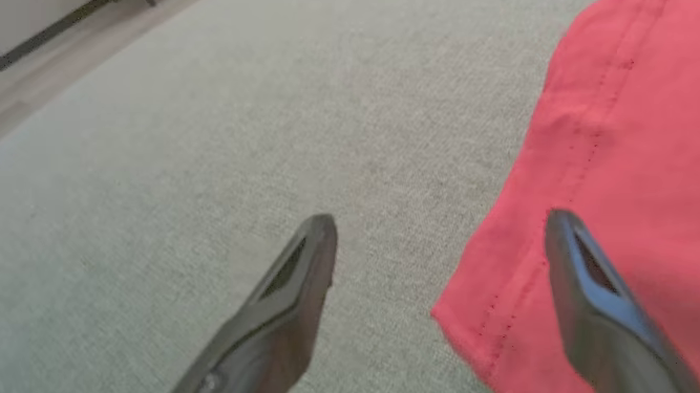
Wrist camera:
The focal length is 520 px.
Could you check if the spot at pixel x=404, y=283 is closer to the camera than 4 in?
Nope
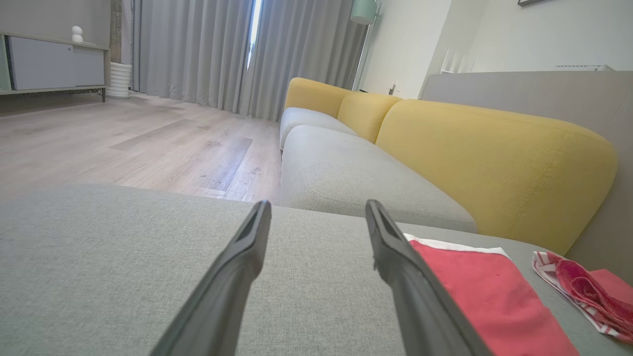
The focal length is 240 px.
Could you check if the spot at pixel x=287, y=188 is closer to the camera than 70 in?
Yep
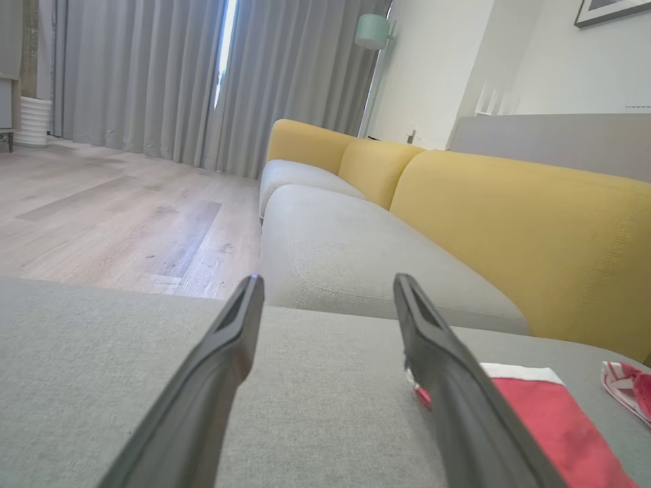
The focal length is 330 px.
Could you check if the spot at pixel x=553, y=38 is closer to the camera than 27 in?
Nope
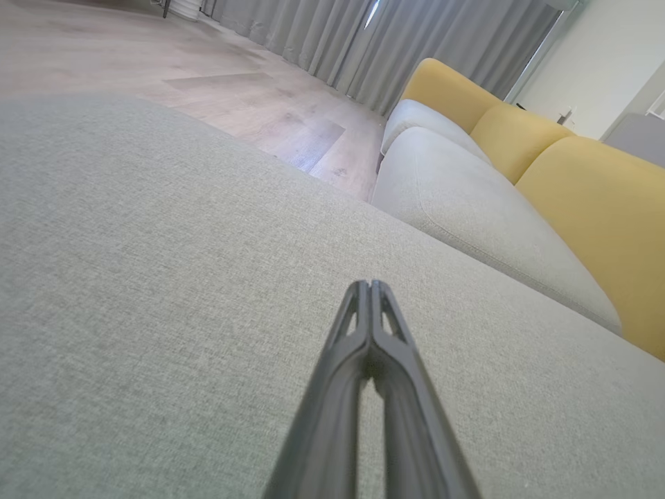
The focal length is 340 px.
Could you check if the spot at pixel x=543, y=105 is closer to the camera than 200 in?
Yep
